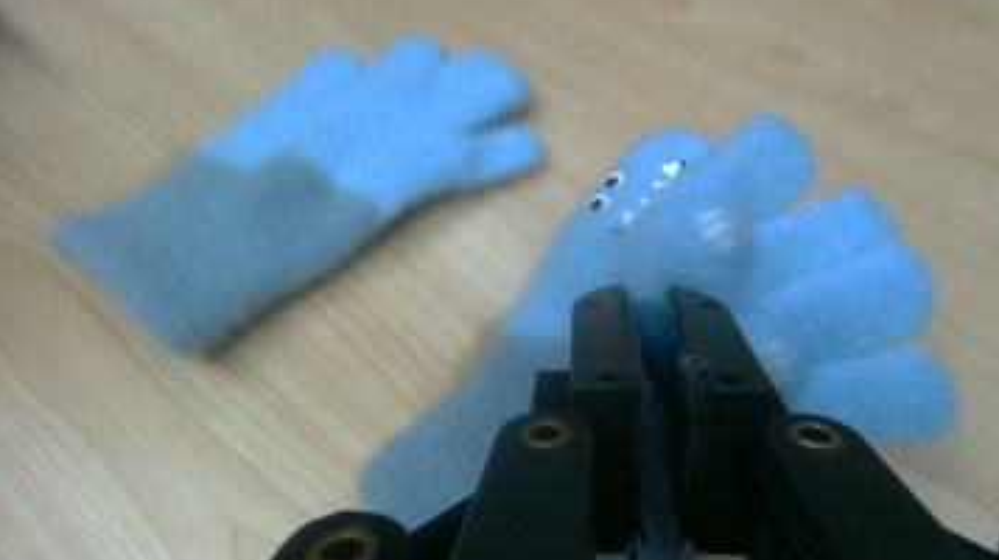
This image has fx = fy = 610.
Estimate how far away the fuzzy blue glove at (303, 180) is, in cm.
16.7
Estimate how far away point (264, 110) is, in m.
0.190
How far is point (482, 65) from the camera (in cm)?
19.6
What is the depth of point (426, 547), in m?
0.064
